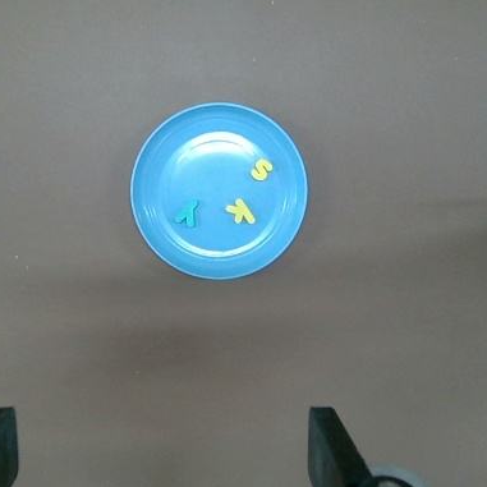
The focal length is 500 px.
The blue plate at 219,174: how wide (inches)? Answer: roughly 8 inches
